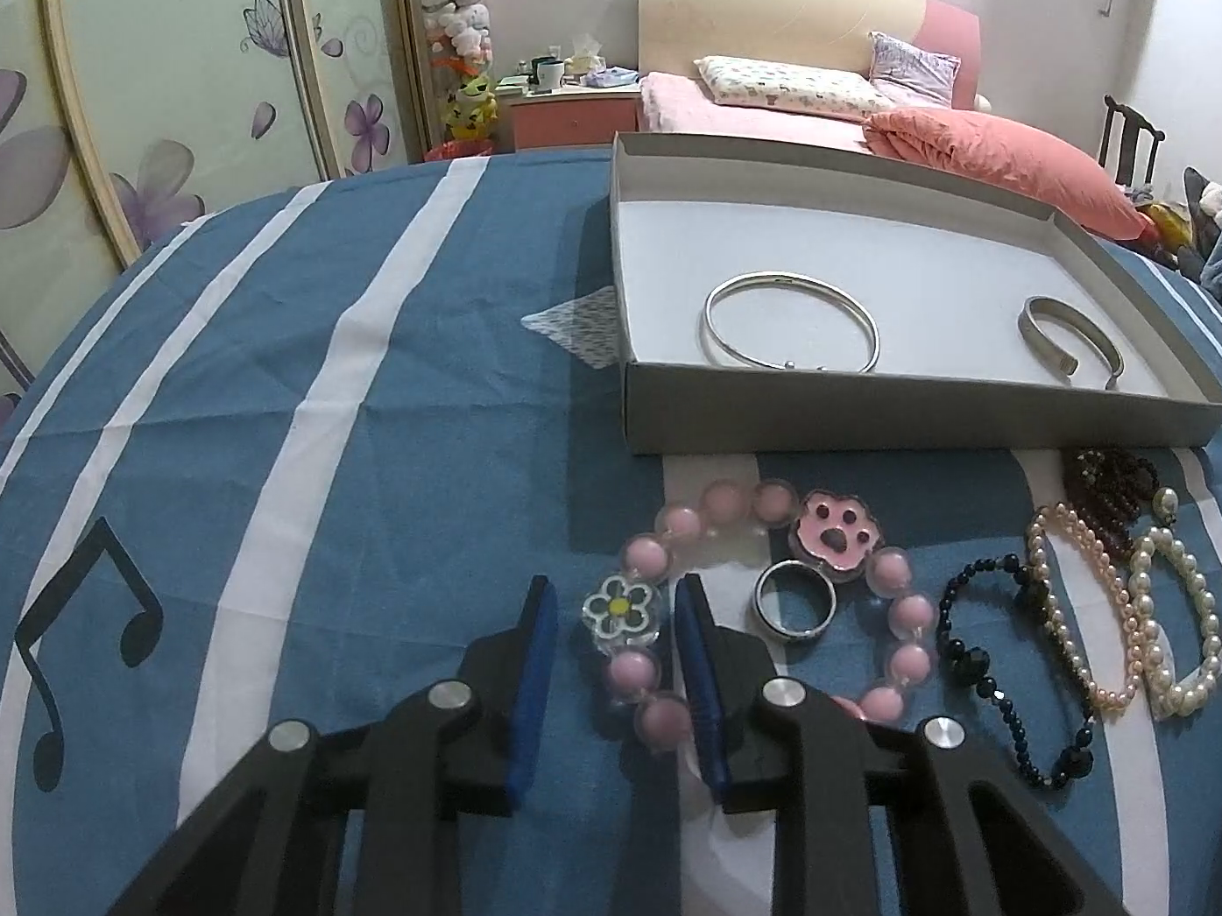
To get to the flower charm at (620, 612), must the shallow grey box at (942, 257) move right or left in the picture? Return JSON.
Answer: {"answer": "left"}
Can you tell me if the flower charm is too wide for a gripper that opens to 3.1 centimeters? Return JSON.
Answer: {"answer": false}
Up or down: where is the shallow grey box at (942, 257) in the image relative to the flower charm? Return JSON.
Answer: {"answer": "up"}
Answer farther or closer: relative to the camera, which way must the shallow grey box at (942, 257) move to reach the flower charm? Return JSON.
Answer: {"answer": "closer"}
